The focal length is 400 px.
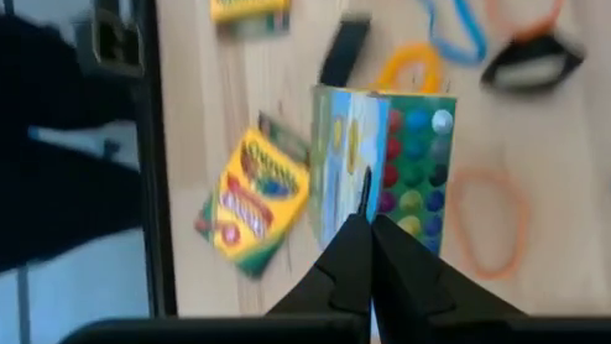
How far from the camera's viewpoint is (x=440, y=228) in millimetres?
113

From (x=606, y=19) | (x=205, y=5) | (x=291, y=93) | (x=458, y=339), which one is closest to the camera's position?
(x=458, y=339)

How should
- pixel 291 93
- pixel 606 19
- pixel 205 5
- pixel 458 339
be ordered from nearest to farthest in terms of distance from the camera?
pixel 458 339 < pixel 606 19 < pixel 291 93 < pixel 205 5

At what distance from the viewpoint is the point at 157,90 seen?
0.38m

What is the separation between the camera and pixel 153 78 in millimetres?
374

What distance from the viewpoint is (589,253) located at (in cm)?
22.3

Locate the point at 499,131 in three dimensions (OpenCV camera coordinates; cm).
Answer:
(12.3, -2.5, 24.5)

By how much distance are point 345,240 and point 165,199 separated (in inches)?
12.33

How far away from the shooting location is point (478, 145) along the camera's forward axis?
0.822 ft

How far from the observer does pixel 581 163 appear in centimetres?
22.4

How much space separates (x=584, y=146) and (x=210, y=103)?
0.911ft

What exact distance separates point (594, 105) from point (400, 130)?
18.3 cm

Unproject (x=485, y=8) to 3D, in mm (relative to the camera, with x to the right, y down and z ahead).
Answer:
(116, -106, 247)

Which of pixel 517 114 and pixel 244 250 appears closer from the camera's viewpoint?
pixel 517 114

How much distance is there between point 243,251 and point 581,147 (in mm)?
246

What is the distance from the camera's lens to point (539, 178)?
23.4cm

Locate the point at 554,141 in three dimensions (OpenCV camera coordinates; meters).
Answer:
(0.151, -0.018, 0.231)

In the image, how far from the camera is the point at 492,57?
0.24m

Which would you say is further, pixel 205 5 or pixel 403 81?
pixel 205 5

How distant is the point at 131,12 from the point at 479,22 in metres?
0.31

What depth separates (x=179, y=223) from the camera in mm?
361

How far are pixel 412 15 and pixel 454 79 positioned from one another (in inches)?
2.14
